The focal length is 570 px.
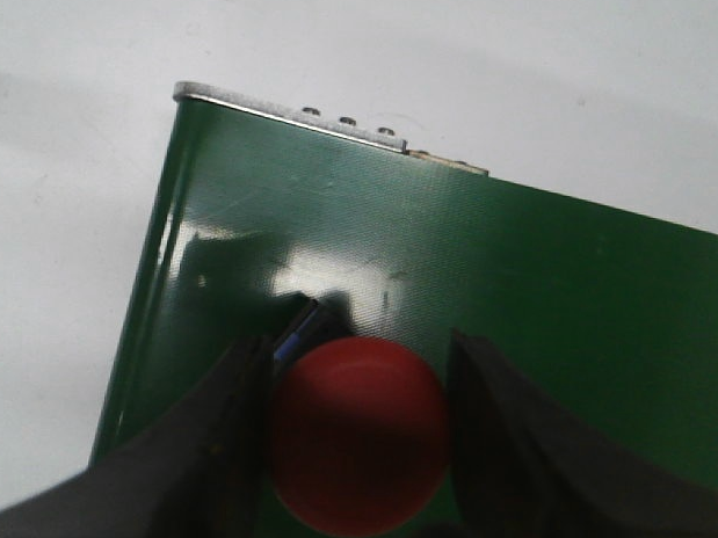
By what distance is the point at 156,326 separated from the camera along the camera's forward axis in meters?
0.185

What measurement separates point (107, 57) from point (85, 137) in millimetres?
37

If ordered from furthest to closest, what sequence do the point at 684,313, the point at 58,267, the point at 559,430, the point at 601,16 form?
the point at 601,16
the point at 58,267
the point at 684,313
the point at 559,430

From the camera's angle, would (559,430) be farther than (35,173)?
No

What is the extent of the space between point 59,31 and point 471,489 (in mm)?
247

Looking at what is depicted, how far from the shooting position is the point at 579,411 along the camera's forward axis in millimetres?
214

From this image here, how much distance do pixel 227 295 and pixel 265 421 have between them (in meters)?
0.080

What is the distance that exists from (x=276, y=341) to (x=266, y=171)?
0.057m

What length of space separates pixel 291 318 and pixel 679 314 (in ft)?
0.487

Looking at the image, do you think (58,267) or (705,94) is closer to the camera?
(58,267)

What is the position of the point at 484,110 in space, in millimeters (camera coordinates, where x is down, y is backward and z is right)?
(-78, -280, 62)

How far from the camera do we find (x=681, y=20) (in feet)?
0.991

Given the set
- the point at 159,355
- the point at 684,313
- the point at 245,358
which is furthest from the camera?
the point at 684,313

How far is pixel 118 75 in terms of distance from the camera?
9.72 inches

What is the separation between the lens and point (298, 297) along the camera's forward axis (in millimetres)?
194

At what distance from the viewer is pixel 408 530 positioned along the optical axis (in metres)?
0.193

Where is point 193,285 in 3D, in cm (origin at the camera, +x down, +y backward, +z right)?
(0.5, -18.7, -5.4)

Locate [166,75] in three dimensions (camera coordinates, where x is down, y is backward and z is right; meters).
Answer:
(-0.086, -0.251, -0.086)

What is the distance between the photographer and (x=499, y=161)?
0.921 feet

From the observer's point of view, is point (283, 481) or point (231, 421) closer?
point (231, 421)

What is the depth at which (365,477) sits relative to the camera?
0.370 feet

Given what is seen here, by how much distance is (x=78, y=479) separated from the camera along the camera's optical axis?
0.235 ft

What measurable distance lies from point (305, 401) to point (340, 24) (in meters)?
0.208
